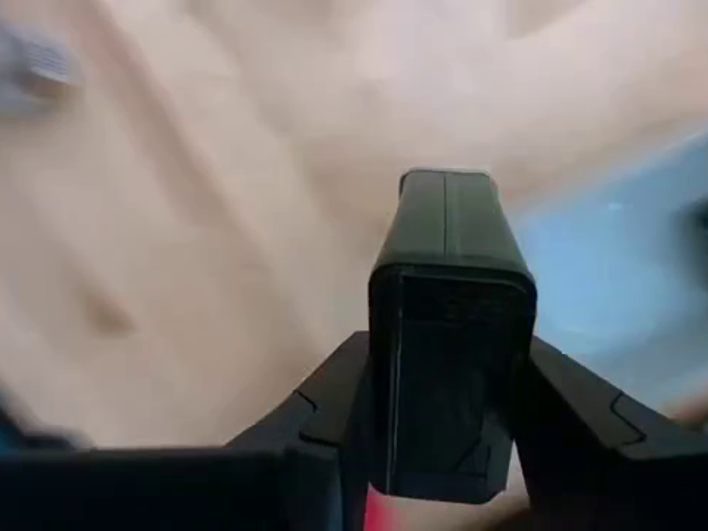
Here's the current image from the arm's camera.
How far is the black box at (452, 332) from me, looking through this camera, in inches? 3.4
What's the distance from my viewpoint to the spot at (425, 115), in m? 0.274
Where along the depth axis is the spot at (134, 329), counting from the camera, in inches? 12.0
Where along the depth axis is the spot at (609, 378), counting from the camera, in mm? 314
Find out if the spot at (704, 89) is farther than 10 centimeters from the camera yes
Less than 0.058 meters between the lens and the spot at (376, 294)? no
